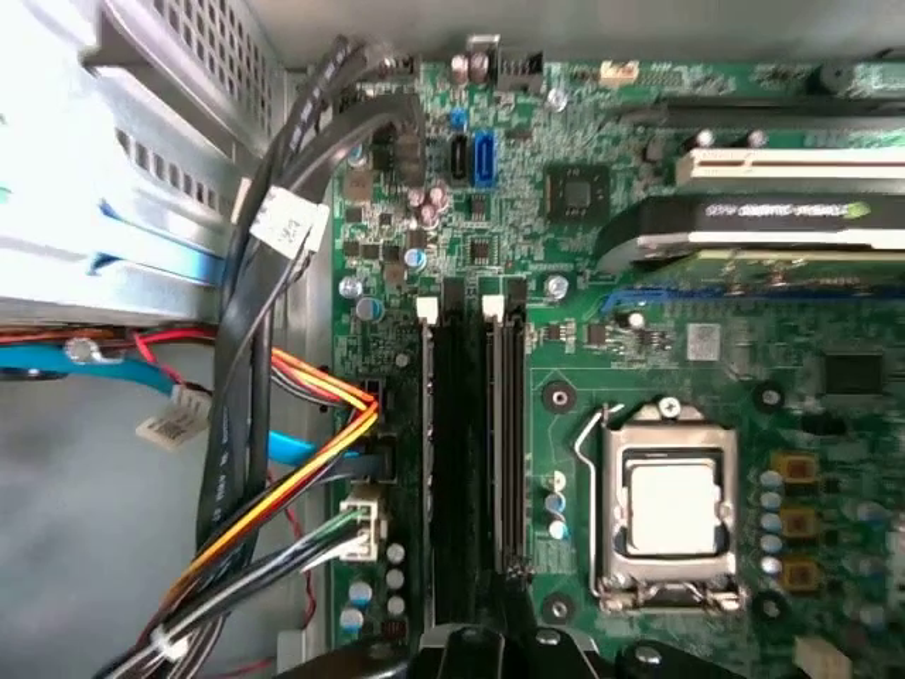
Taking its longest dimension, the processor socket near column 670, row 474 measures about 2.8 inches.
